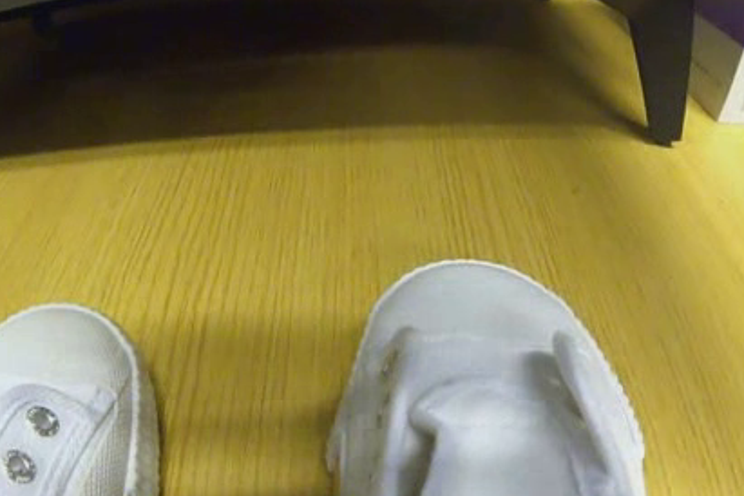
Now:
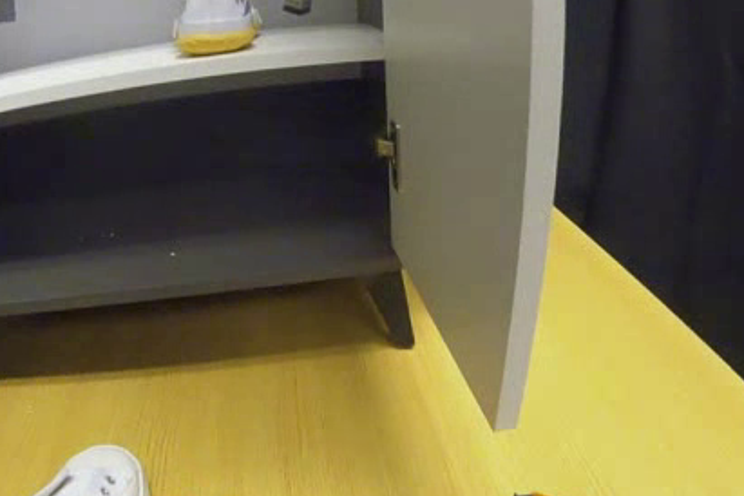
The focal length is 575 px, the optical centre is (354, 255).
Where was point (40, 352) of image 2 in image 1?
[11, 122]
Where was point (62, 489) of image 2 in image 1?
out of view
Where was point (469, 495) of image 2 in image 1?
out of view
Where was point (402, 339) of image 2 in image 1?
[662, 128]
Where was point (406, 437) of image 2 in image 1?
[710, 314]
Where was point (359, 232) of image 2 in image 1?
out of view
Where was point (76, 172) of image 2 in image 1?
out of view
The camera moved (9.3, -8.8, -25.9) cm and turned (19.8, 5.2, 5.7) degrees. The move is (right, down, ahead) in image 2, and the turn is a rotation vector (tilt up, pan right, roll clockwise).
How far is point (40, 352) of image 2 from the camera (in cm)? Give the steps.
In image 1: (11, 122)
Lens distortion: too large to triangulate
Estimated depth ≈ 57.5 cm
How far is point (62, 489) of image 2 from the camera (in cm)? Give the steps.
In image 1: out of view, so can't triangulate
Estimated depth ≈ 33.9 cm
